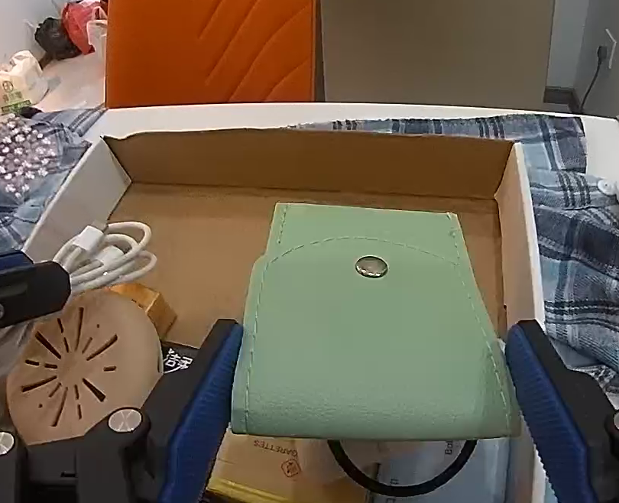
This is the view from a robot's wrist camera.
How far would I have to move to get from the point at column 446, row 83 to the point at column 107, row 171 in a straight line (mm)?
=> 850 mm
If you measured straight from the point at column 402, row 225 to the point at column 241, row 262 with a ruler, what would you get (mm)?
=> 107 mm
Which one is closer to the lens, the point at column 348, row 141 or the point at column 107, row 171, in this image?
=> the point at column 348, row 141
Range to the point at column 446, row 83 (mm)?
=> 937 mm
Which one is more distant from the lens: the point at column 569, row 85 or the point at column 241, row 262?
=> the point at column 569, row 85
